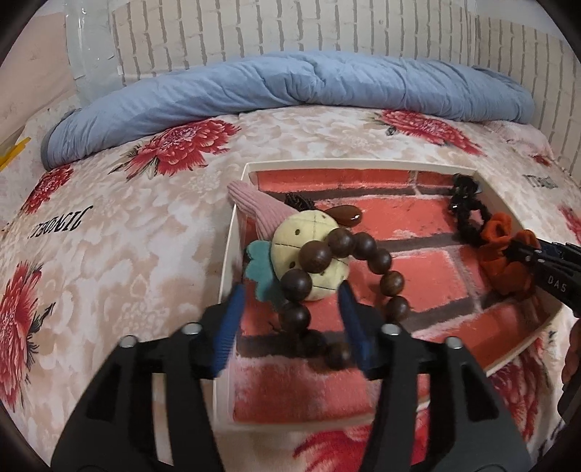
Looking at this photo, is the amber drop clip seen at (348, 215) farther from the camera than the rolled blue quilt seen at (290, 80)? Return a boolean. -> false
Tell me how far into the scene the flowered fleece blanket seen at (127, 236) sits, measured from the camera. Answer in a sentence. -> From the viewpoint of this photo, the flowered fleece blanket seen at (127, 236) is 8.3 in away.
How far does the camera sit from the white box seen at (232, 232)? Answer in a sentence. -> From the lens, the white box seen at (232, 232) is about 6.6 in away.
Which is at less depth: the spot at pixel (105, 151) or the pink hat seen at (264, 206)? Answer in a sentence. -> Of the pink hat seen at (264, 206) and the spot at pixel (105, 151), the one nearer the lens is the pink hat seen at (264, 206).
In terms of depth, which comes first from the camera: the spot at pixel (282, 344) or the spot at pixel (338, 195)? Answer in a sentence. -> Looking at the spot at pixel (282, 344) and the spot at pixel (338, 195), what sits nearer the lens is the spot at pixel (282, 344).
